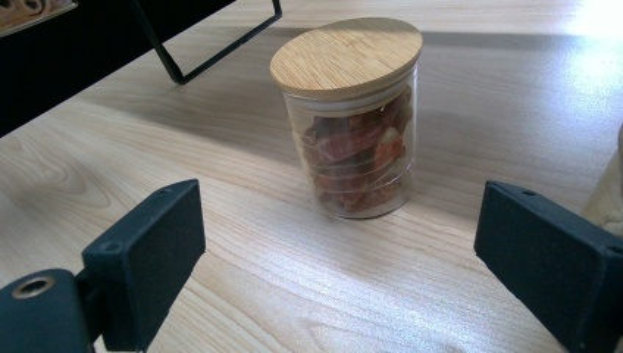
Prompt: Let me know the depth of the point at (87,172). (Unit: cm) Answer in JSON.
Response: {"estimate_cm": 26.2}

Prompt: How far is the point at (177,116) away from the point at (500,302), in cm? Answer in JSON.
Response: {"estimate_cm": 28.7}

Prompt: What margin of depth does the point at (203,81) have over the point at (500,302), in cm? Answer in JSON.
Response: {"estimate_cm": 22.0}

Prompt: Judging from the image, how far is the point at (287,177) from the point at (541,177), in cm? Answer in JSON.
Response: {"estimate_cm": 14.0}

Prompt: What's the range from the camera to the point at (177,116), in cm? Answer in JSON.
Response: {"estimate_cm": 30.0}

